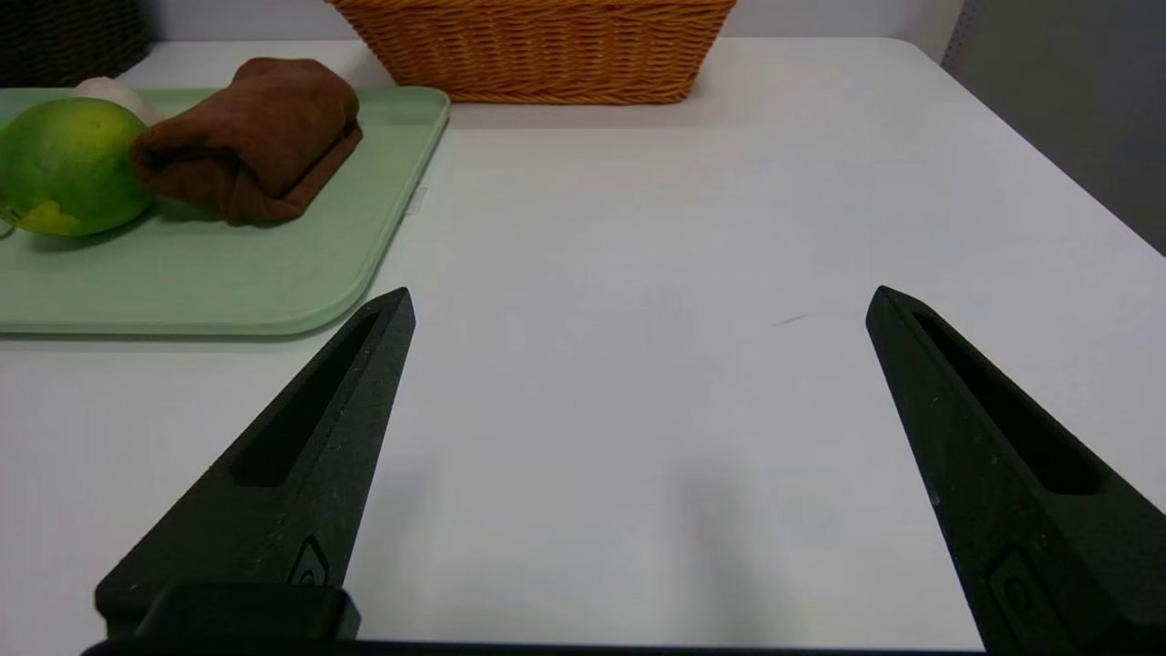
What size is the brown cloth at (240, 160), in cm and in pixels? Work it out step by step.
True span ≈ 12.4 cm
Edge pixels: (182, 200), (350, 86)
Span in the image = sqrt((350 - 182)^2 + (200 - 86)^2) = 203 px
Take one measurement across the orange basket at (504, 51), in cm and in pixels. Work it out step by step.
True span ≈ 23.7 cm
Edge pixels: (373, 51), (706, 51)
Span in the image = 706 - 373 = 333 px
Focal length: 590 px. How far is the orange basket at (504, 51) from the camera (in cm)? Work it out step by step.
Distance from the camera = focal length * true span / span in the image = 590 * 23.7 / 333 = 42.0 cm
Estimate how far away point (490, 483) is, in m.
0.205
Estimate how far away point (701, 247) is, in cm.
30.8
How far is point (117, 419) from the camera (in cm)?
22.8
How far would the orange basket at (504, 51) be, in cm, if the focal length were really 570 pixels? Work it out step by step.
Distance from the camera = focal length * true span / span in the image = 570 * 23.7 / 333 = 40.6 cm
